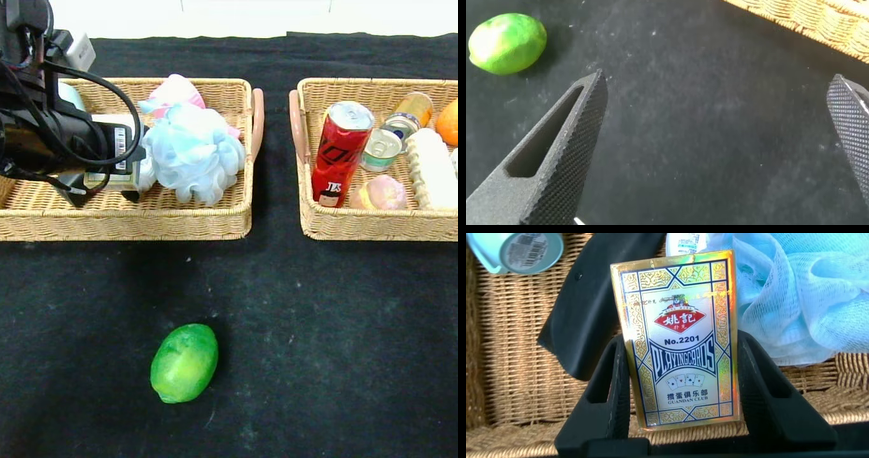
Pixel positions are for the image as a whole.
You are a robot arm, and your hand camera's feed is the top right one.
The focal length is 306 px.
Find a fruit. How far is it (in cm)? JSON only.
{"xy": [507, 43], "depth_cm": 32.7}
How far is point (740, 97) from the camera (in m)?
0.293
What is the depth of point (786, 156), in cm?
26.3
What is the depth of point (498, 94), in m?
0.368
